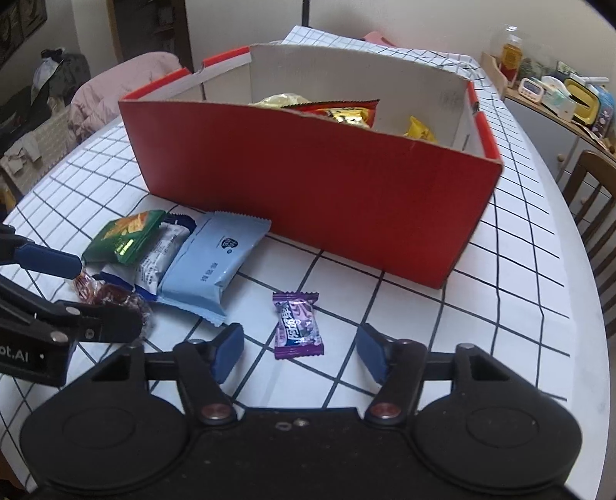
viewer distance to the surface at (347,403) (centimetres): 14.5
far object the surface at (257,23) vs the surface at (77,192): surface at (257,23)
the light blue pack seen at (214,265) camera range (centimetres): 17.7
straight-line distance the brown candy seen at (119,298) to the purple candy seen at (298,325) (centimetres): 11.2
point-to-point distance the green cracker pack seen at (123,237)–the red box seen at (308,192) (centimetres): 13.5
